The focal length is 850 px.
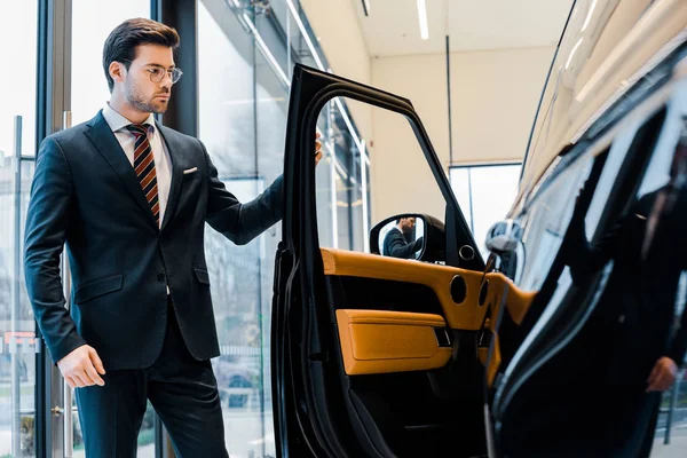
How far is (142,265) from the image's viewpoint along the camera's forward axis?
1705 mm

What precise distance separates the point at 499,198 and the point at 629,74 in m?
8.47

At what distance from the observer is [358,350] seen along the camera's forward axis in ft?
5.33

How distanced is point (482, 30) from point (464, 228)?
732cm

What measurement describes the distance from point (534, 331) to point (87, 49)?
2000 mm

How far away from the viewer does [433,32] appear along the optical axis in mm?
8953

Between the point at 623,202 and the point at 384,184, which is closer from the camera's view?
the point at 623,202

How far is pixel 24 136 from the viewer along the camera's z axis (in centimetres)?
219

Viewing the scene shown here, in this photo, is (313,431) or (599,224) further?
(313,431)

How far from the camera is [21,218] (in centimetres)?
217

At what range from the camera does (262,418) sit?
4078mm

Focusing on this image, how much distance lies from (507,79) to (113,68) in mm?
8022

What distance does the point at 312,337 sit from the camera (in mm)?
1646

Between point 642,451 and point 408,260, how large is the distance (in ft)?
3.32

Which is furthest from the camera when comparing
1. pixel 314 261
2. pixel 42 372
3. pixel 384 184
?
pixel 384 184

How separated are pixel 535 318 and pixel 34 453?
1.66 meters

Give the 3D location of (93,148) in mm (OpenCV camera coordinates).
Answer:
(-511, -165, 1734)

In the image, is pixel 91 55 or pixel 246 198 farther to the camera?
pixel 246 198

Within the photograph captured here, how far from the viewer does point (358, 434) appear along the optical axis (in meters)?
1.66

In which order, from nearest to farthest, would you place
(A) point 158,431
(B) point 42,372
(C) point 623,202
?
(C) point 623,202 → (B) point 42,372 → (A) point 158,431

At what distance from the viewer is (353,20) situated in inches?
316

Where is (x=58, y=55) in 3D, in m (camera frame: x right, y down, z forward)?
(-0.79, -0.48, 2.35)

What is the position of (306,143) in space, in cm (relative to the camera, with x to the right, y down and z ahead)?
(-7, -17, 166)
